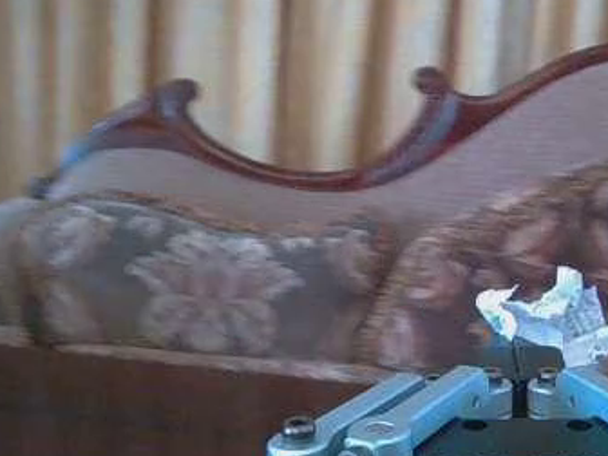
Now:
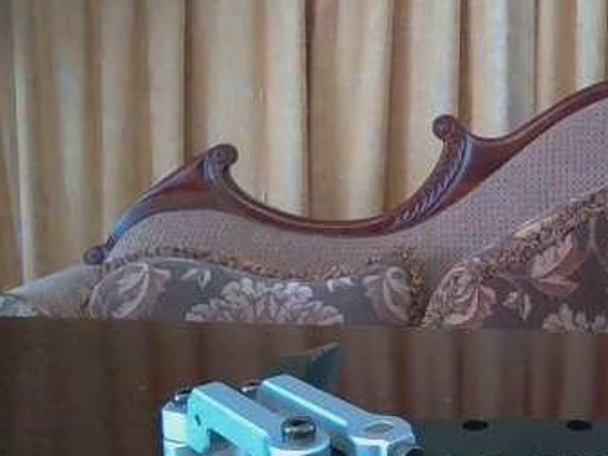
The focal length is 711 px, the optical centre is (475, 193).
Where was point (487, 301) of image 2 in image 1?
[455, 277]
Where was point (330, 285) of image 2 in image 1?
[288, 244]
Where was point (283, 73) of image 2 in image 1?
[257, 2]
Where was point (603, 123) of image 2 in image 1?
[597, 91]
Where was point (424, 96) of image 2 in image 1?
[408, 41]
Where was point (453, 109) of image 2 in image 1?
[438, 59]
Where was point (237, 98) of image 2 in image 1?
[207, 25]
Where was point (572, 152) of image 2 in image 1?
[561, 120]
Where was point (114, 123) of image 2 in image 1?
[72, 42]
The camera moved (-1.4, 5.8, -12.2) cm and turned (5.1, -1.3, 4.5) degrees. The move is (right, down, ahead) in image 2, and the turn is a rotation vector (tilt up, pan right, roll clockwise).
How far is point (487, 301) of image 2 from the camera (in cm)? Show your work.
Same point in image 1: (455, 277)
Lens distortion: small
With the camera's turn undone = (455, 277) rotated by (-5.1, 1.3, -4.5) degrees = (480, 343)
Shift in y = 343 − 301 = 42 px
Pixels from centre = 343 − 193 = 150 px
Depth = (focal length × move down − pixels from centre × move ahead) / shift = (711 × 5.8 − 150 × (-12.2)) / 42 = (4123.8 − (-1830)) / 42 = 5953.8 / 42 = 141.8 cm
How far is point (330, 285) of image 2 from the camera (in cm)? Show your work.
Same point in image 1: (288, 244)
Lens distortion: small
With the camera's turn undone = (288, 244) rotated by (-5.1, 1.3, -4.5) degrees = (310, 322)
Shift in y = 322 − 285 = 37 px
Pixels from centre = 322 − 193 = 129 px
Depth = (focal length × move down − pixels from centre × move ahead) / shift = (711 × 5.8 − 129 × (-12.2)) / 37 = (4123.8 − (-1573.8)) / 37 = 5697.6 / 37 = 154.0 cm
